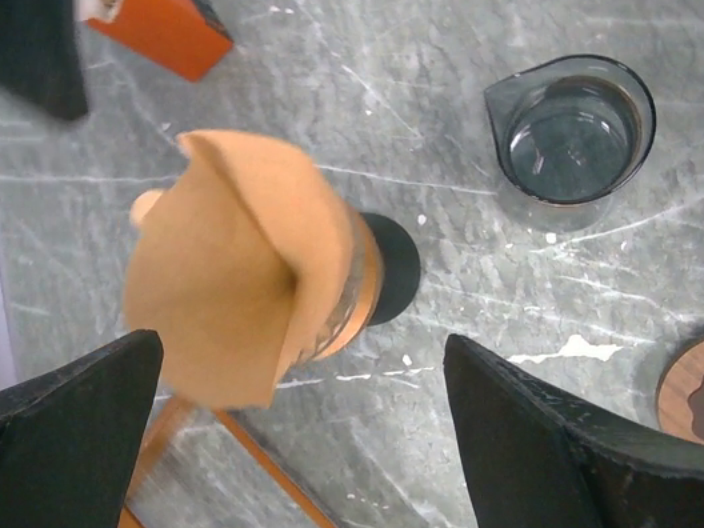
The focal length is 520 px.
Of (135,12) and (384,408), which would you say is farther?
(384,408)

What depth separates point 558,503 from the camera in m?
0.082

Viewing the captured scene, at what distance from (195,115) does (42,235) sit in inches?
9.19

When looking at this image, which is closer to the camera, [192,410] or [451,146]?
[451,146]

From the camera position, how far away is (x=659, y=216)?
1.184 ft

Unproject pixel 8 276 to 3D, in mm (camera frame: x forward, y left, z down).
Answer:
(575, 396, 14)

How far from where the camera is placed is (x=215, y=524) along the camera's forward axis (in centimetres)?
48.1

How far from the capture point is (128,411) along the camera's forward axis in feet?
0.365

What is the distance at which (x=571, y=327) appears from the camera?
1.244 ft

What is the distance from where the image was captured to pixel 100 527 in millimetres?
99

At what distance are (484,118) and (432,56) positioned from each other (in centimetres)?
6.4

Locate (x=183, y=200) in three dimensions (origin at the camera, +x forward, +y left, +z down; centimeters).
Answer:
(21.3, 7.0, -2.6)

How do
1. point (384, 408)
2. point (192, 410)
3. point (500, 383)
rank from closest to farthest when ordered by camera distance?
1. point (500, 383)
2. point (384, 408)
3. point (192, 410)

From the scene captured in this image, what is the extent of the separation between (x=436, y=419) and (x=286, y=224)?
23.6 centimetres

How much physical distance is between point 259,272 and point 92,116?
374mm

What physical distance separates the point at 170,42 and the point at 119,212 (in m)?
0.184

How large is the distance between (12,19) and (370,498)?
41.1cm

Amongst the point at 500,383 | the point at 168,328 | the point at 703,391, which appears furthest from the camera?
the point at 703,391

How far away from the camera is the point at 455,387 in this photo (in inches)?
5.51

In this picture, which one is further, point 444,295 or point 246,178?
point 444,295

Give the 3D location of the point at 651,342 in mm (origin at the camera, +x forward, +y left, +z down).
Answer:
(363, -203, 53)

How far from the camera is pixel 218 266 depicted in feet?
0.805

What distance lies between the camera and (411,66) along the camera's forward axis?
1.367 feet
